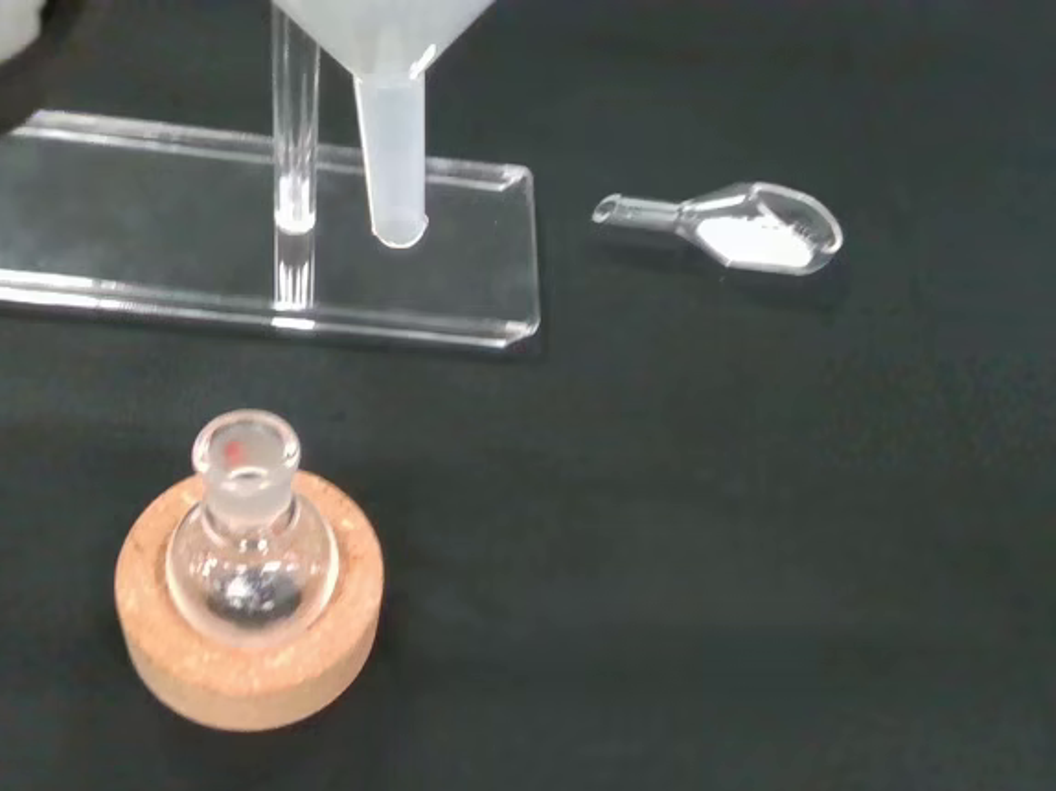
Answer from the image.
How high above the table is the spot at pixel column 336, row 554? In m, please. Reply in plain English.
The spot at pixel column 336, row 554 is 0.034 m above the table.
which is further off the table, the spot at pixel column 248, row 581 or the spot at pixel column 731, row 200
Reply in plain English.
The one that's higher is the spot at pixel column 248, row 581.
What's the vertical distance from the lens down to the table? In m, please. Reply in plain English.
The camera is 0.331 m above the table.
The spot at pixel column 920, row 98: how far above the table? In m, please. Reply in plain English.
Measured up from the table, the spot at pixel column 920, row 98 is at 0.000 m.
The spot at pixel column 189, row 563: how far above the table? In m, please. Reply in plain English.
Relative to the table, the height of the spot at pixel column 189, row 563 is 0.042 m.
